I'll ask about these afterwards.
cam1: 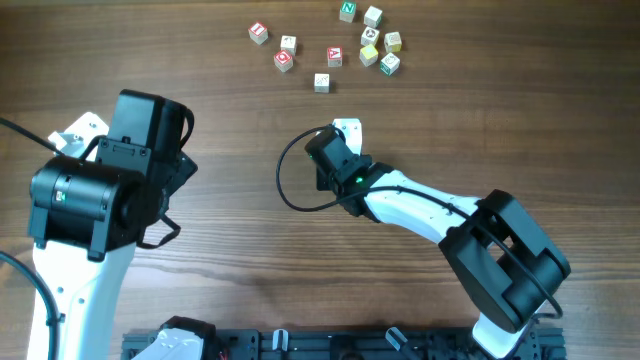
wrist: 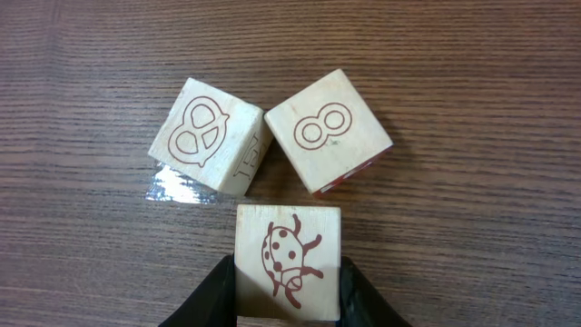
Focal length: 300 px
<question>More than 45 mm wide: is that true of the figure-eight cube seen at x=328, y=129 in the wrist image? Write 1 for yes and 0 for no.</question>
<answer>0</answer>
